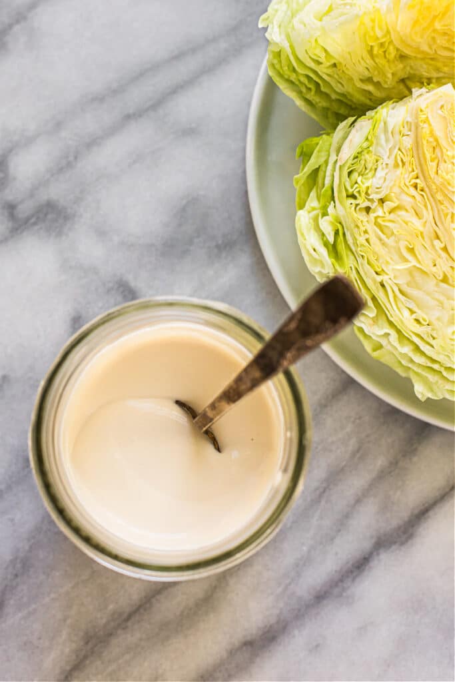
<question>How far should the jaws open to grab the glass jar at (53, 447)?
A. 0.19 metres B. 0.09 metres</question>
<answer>B</answer>
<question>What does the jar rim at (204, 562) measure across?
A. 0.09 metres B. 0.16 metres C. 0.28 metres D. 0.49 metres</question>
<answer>A</answer>
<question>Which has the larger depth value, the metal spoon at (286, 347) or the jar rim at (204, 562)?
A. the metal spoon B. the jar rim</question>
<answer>B</answer>
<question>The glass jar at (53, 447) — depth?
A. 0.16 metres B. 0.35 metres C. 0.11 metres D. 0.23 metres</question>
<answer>B</answer>
